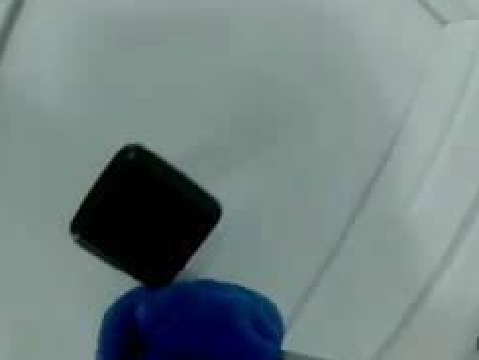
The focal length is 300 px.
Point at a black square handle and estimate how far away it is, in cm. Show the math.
Pixel: (146, 211)
Edge pixels: (95, 184), (193, 253)
Span in pixels = sqrt((193 - 95)^2 + (253 - 184)^2) = 120 px
Actual span: about 3.0 cm
Distance from the camera = focal length * actual span / span in pixels = 300 * 3.0 / 120 = 7.5 cm
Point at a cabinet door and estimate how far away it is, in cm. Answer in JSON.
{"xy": [216, 22], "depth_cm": 7.4}
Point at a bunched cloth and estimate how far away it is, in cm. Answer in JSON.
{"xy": [187, 353], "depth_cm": 8.5}
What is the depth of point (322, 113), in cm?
8.5
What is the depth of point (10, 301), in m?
0.09
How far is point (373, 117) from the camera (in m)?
0.09
